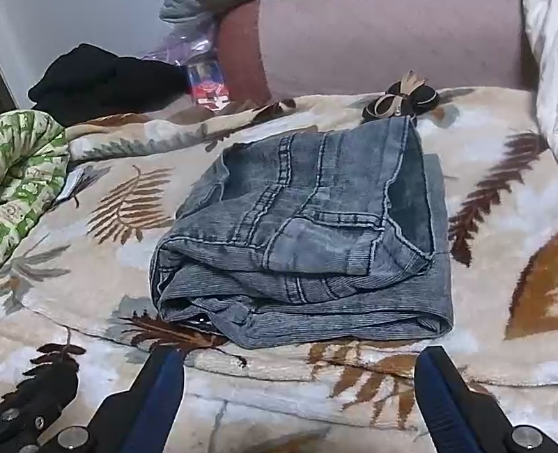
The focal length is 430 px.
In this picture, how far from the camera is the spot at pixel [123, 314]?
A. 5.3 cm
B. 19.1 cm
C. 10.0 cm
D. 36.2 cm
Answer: D
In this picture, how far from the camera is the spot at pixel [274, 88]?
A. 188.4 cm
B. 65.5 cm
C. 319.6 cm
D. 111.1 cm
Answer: B
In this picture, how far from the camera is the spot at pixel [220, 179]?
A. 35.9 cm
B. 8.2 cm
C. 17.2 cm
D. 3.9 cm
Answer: A
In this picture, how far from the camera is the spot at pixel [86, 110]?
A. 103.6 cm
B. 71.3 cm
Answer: B
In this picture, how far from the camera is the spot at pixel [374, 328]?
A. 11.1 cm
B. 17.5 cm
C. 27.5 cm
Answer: C
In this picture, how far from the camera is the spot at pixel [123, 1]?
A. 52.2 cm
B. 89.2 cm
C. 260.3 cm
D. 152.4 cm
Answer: B
